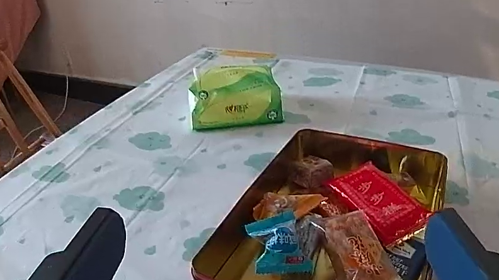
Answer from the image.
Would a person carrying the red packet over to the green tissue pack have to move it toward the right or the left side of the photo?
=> Left.
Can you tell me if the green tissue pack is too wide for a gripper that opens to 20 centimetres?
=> No.
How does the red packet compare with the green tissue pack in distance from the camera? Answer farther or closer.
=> Closer.
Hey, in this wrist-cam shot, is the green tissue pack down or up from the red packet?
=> Up.
